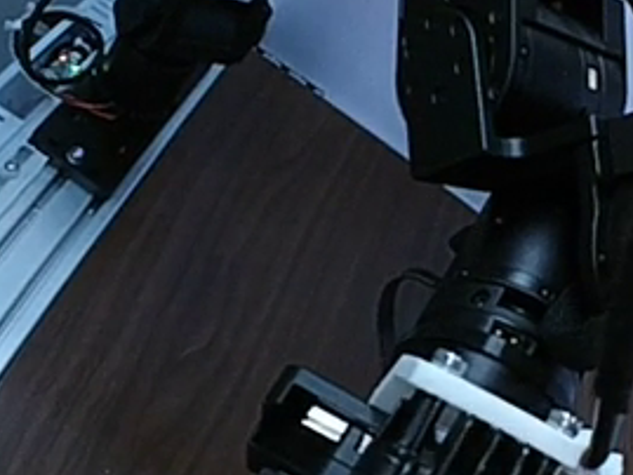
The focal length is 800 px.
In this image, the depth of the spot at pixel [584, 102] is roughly 26 cm.
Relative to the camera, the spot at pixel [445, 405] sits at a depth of 16 cm.
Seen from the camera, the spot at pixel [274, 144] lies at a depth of 66 cm.
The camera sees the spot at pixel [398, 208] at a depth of 70 cm.
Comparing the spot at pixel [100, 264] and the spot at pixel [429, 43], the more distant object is the spot at pixel [100, 264].
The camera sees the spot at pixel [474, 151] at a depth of 25 cm.
